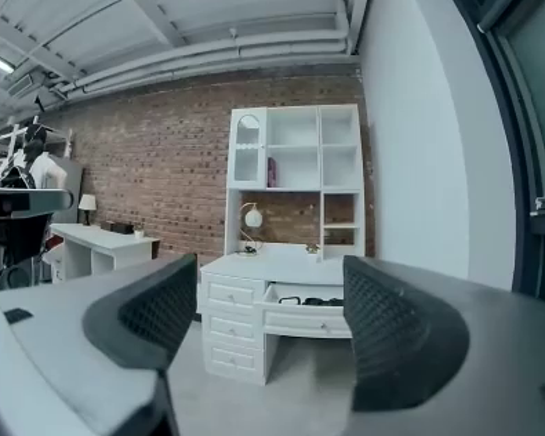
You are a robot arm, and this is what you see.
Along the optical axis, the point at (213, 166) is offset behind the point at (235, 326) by 2 feet.
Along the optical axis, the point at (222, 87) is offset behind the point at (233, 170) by 1 foot.
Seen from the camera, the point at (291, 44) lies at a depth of 5 feet.
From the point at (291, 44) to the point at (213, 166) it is 5 feet.
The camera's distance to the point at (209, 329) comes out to 4 feet.
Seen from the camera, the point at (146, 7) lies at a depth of 4 feet.
